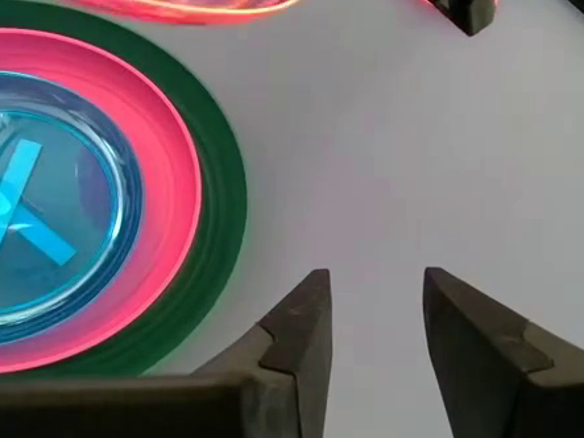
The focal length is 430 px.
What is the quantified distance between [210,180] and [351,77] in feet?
0.590

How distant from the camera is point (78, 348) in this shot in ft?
0.779

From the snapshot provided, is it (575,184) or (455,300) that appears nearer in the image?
(455,300)

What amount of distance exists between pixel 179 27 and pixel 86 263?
0.212 m

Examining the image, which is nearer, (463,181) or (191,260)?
(191,260)

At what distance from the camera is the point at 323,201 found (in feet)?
1.178

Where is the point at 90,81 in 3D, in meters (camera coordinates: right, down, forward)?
(-0.129, -0.089, 0.289)

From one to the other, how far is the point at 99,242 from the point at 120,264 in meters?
0.020

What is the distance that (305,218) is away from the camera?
0.350 meters

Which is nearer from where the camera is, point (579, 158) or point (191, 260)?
point (191, 260)

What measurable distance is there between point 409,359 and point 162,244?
0.690 feet

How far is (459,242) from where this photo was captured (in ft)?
1.269

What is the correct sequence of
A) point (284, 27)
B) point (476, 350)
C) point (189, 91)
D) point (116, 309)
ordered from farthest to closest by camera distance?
1. point (284, 27)
2. point (189, 91)
3. point (116, 309)
4. point (476, 350)

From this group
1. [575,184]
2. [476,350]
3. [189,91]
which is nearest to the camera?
[476,350]

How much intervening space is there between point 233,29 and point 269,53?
0.036 m

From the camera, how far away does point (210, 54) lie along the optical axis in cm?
36.8

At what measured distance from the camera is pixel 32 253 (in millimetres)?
265

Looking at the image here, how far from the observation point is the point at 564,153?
46.7 cm

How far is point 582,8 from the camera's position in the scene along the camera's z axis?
1.844 ft

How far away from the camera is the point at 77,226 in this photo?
10.91 inches

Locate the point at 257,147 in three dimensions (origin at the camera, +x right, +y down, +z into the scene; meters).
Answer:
(-0.027, -0.058, 0.355)

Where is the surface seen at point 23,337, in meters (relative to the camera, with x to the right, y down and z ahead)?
(-0.142, 0.063, 0.240)

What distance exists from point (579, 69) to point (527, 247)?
28.5 centimetres
